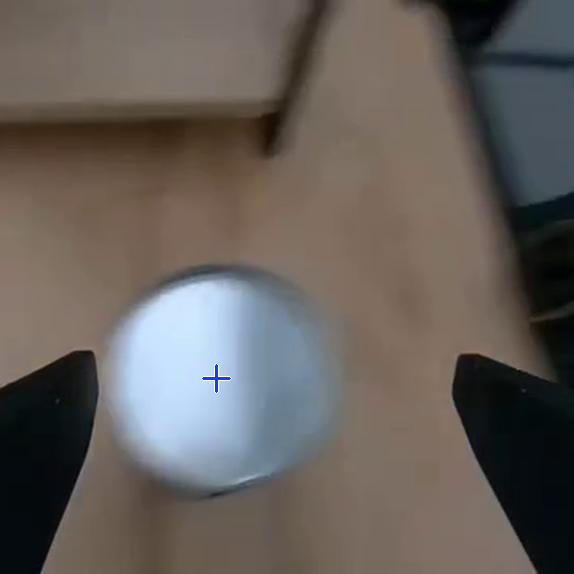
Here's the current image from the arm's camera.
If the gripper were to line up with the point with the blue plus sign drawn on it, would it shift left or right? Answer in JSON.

{"value": "left"}

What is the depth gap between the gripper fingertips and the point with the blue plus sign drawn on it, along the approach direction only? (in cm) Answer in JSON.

{"value_cm": 3.5}

